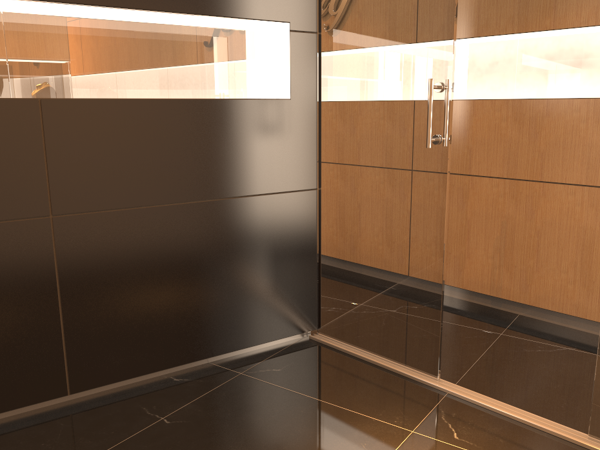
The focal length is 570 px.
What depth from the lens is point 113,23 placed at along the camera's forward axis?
260cm

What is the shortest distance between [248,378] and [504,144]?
223cm

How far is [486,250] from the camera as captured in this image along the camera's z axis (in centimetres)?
397

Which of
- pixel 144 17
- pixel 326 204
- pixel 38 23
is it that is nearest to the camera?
pixel 38 23

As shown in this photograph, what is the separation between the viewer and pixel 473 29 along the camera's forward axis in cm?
380

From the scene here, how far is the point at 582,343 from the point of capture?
3.43 meters

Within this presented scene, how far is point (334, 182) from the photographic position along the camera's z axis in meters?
3.26

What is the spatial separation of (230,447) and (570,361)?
197 cm

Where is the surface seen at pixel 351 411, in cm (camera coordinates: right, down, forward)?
(24, 88, 269)

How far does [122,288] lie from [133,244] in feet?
0.73

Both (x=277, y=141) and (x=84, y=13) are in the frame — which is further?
(x=277, y=141)

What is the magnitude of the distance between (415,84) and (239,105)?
0.91 meters

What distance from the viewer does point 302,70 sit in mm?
3179

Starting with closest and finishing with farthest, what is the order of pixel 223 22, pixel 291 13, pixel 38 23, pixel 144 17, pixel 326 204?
pixel 38 23 → pixel 144 17 → pixel 223 22 → pixel 291 13 → pixel 326 204

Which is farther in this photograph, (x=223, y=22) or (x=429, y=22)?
(x=223, y=22)

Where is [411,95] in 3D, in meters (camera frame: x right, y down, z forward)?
(0.55, -0.63, 2.80)

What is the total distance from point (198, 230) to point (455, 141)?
202cm

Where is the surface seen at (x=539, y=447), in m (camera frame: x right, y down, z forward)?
(1.01, 0.94, 2.39)

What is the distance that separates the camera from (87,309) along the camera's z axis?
2744 millimetres

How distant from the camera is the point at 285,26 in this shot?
3.08 metres

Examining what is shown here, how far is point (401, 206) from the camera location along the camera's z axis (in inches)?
116

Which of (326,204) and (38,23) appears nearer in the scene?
(38,23)

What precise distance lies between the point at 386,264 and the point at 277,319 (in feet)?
2.47
